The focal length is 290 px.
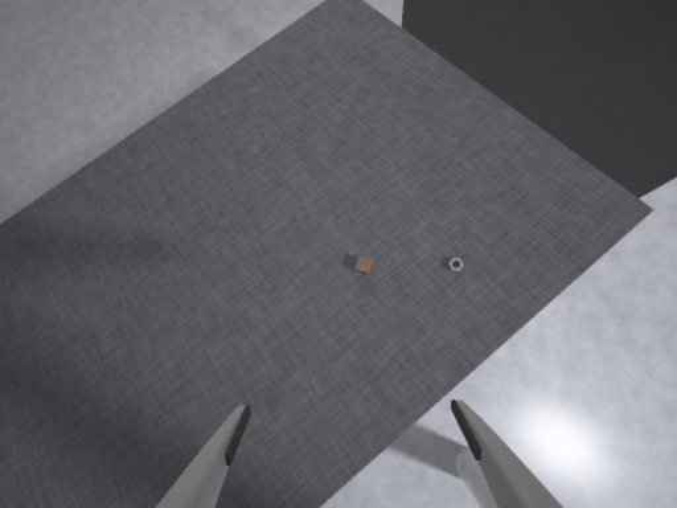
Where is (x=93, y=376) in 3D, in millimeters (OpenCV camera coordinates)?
(-338, 169, 403)

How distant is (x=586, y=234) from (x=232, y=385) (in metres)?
0.496

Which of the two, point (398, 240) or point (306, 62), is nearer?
point (398, 240)

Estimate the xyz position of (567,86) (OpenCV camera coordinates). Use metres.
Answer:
(0.417, -0.304, 0.532)

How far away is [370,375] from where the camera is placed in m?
0.360

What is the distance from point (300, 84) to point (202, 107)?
0.181 m

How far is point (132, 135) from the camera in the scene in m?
0.528

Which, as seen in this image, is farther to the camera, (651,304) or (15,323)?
(651,304)

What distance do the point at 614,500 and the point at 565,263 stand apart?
3.182ft

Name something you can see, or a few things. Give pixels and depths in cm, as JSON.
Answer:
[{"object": "cube", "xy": [362, 266], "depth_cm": 38.4}, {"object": "nut", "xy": [458, 261], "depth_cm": 38.1}]

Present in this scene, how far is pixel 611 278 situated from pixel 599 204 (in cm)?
87.3

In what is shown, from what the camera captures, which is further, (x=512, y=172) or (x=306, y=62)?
(x=306, y=62)

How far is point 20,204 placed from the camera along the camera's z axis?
56.68 inches

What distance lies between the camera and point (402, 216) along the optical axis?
0.417 metres

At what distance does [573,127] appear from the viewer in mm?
571

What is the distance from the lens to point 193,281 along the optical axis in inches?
16.82

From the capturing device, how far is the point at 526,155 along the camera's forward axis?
1.381ft

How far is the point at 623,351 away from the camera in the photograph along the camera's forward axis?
0.940 metres
